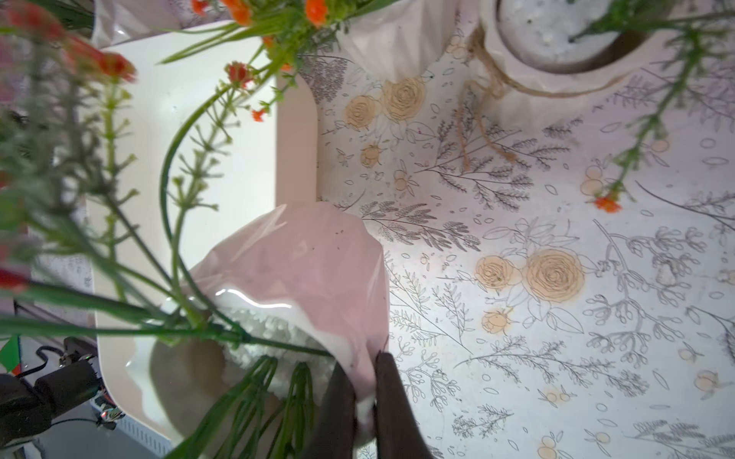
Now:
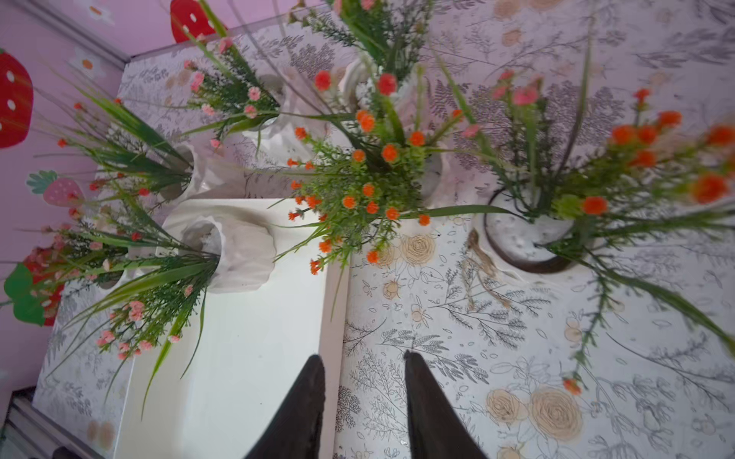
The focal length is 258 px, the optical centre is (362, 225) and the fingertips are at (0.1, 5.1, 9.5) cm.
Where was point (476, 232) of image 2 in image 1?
[483, 26]
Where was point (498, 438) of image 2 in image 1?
[485, 304]
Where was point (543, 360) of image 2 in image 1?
[549, 220]
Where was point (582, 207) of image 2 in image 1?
out of view
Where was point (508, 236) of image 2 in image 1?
[531, 32]
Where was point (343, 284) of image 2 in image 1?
[310, 150]
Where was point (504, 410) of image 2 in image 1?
[495, 277]
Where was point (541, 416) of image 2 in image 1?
[536, 280]
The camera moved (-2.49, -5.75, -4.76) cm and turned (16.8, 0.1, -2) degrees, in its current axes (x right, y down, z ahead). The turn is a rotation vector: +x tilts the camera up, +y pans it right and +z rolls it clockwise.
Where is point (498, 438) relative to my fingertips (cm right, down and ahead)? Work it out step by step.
Same point in image 1: (485, 304)
Lens distortion: small, but non-square pixels can throw off triangulation
Depth by eye ~ 23.9 cm
Right of the camera ~ 12.6 cm
Down from the camera ~ 18.5 cm
Offset = (right, down, depth) - fingertips = (12.6, 18.5, 23.9) - (0.1, 5.1, 9.5) = (12.5, 13.4, 14.4) cm
Would the fingertips close on that exact spot? no
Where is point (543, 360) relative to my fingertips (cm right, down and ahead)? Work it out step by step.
Same point in image 1: (549, 220)
Lens distortion: small, but non-square pixels can throw off triangulation
Depth by eye ~ 23.7 cm
Right of the camera ~ 16.7 cm
Down from the camera ~ 11.6 cm
Offset = (right, down, depth) - fingertips = (16.7, 11.6, 23.7) - (0.1, 5.1, 9.5) = (16.6, 6.5, 14.2) cm
Would the fingertips close on that exact spot? no
